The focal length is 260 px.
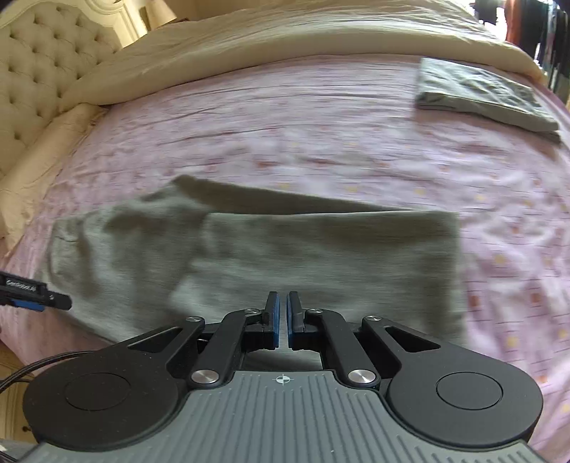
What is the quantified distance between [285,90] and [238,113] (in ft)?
0.359

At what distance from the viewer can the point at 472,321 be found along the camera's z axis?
0.593 feet

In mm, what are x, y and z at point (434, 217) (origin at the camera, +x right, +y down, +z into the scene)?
(141, -21, 218)

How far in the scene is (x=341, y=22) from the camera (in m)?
0.578

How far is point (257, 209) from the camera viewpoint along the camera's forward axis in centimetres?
28.8

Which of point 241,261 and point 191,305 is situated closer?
point 191,305

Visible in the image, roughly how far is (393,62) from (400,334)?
65.0 centimetres

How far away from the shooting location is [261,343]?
0.091 metres

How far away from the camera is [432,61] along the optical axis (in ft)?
1.398

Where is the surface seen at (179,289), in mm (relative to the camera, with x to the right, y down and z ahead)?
(-100, 48, 244)

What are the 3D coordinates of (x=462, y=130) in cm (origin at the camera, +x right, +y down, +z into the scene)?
(28.1, -17.0, 31.7)

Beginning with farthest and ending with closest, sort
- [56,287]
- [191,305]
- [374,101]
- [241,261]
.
[374,101], [56,287], [241,261], [191,305]

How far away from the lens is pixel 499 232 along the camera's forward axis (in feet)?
0.715

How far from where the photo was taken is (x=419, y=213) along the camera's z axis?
8.84 inches

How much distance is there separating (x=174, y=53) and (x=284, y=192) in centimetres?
91.4

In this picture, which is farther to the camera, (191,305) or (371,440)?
(191,305)

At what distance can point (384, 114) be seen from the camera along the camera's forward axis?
36.9 cm

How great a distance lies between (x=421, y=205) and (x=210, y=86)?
596 mm

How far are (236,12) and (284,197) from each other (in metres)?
1.252

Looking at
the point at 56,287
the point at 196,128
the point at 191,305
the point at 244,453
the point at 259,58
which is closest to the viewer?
the point at 244,453

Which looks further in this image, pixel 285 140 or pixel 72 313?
pixel 285 140

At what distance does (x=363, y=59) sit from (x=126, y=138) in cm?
61.5

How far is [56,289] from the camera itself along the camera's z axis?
29.2cm
